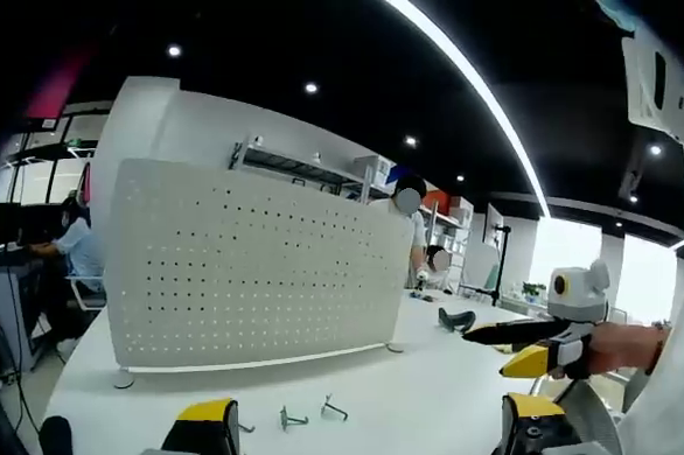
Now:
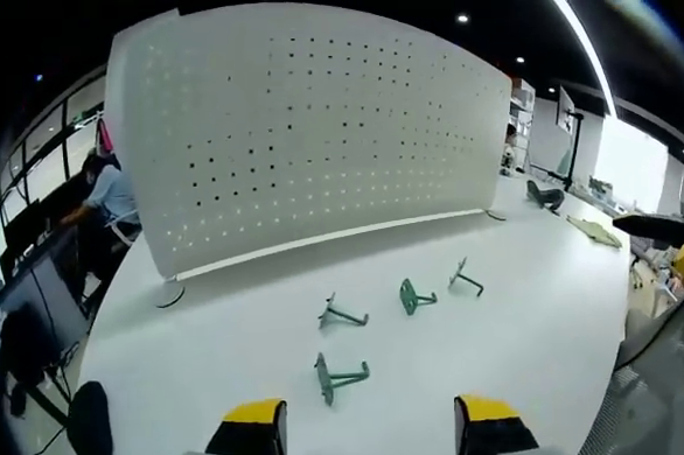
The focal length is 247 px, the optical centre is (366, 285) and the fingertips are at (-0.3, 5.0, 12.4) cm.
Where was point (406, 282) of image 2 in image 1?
[284, 408]
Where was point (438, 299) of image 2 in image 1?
[309, 421]
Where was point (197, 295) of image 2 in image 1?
[143, 388]
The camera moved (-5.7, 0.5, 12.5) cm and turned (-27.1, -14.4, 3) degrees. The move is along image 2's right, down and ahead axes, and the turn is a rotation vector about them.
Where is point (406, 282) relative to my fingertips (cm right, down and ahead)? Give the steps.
In image 1: (284, 408)
Lens distortion: too large to triangulate
Depth ≈ 26.9 cm
Right of the camera = (x - centre x) · depth / focal length = (406 - 366) · 26.9 / 247 = 4.4 cm
Down from the camera = (y - centre y) · depth / focal length = (282 - 285) · 26.9 / 247 = -0.3 cm
From the fingertips = (right, down, depth) - fingertips = (4.4, -0.3, 26.9) - (-0.3, 5.0, 12.4) = (4.7, -5.3, 14.5) cm
Is that point where the fingertips would close? no
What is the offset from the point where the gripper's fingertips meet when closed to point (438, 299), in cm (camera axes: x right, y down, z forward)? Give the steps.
In image 1: (309, 421)
Lens distortion: too large to triangulate
Depth ≈ 28.1 cm
Right of the camera ≈ 8.4 cm
Down from the camera ≈ 1.6 cm
From the fingertips = (right, down, depth) - fingertips = (8.4, 1.6, 28.1) - (-0.3, 5.0, 12.4) = (8.7, -3.4, 15.7) cm
Is that point where the fingertips would close? no
